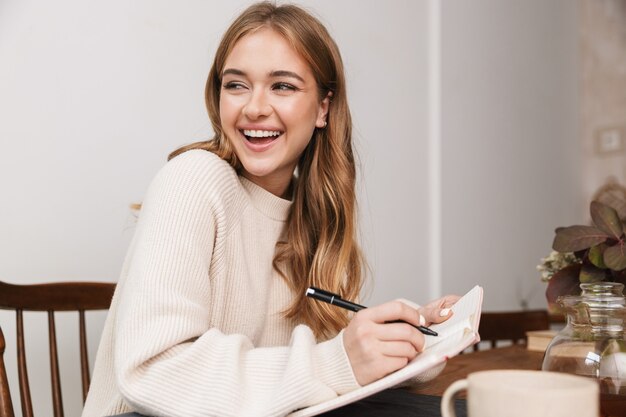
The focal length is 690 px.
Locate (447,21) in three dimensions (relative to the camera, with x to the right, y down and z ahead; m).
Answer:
(0.55, -0.76, 2.82)

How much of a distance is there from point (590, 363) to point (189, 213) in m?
0.56

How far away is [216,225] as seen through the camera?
42.5 inches

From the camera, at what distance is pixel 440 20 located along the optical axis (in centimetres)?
277

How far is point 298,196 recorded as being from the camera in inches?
54.7

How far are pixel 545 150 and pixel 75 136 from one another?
255 cm

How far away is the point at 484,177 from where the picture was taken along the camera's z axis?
3023 millimetres

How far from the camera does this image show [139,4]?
181 cm

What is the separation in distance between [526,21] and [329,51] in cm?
237

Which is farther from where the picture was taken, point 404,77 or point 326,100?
point 404,77

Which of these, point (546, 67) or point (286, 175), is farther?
point (546, 67)

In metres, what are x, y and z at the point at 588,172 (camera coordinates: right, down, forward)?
(1.54, -0.20, 3.88)

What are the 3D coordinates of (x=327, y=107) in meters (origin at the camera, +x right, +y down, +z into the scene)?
(0.03, -0.21, 1.41)

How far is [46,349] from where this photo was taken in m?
1.60

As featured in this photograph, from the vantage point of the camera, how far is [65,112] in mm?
1663

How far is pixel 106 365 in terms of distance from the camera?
1.09m

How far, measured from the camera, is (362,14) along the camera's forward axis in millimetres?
2479

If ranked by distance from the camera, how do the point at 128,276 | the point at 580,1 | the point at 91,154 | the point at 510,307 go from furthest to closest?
the point at 580,1 → the point at 510,307 → the point at 91,154 → the point at 128,276

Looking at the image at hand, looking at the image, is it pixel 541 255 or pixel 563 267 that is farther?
pixel 541 255

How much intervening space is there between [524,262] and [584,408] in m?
2.98

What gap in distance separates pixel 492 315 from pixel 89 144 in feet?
3.96

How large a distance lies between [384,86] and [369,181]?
1.21 feet

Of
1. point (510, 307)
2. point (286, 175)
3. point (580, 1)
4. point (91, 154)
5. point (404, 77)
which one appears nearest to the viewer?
point (286, 175)
